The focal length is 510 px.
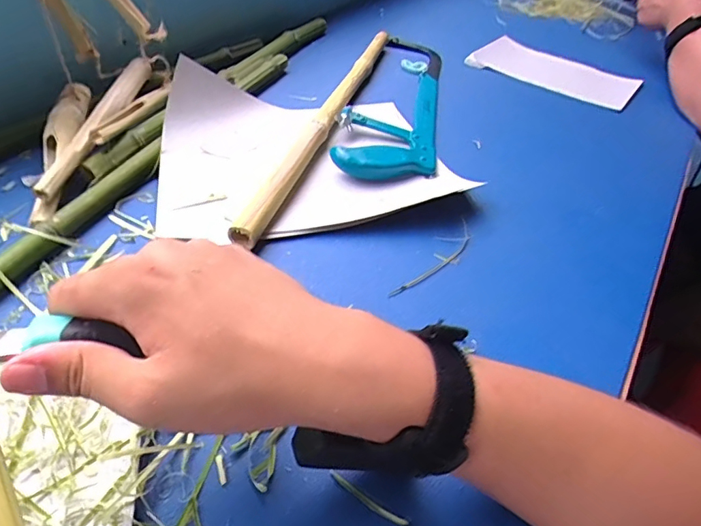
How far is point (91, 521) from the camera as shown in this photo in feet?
0.85

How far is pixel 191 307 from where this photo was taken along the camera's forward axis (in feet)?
0.68

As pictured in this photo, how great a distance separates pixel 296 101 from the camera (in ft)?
2.11

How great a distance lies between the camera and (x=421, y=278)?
431mm

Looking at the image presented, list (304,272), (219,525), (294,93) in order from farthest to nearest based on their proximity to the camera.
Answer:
(294,93) → (304,272) → (219,525)

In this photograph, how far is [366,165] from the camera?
50.2cm

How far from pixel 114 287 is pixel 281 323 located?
6.9 cm

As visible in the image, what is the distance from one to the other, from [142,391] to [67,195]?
0.32 m

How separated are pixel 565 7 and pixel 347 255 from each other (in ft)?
2.75

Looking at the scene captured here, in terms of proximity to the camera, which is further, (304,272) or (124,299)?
(304,272)

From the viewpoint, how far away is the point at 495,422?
0.760 ft

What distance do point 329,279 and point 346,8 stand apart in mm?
679

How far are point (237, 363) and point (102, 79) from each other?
446mm

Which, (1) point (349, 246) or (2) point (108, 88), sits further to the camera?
(2) point (108, 88)

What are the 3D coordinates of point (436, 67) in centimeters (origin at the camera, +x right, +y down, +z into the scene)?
(12.4, -28.4, 75.0)

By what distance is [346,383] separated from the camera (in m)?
0.21

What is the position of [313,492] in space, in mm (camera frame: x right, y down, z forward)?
(-21, 131, 289)

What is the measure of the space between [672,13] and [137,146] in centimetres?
74.7

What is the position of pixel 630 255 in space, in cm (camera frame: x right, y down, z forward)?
(26.4, -0.7, 49.8)

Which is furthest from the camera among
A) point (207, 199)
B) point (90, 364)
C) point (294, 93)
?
point (294, 93)

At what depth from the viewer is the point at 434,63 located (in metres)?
0.76

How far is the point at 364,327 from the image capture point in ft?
0.78

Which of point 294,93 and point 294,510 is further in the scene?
point 294,93
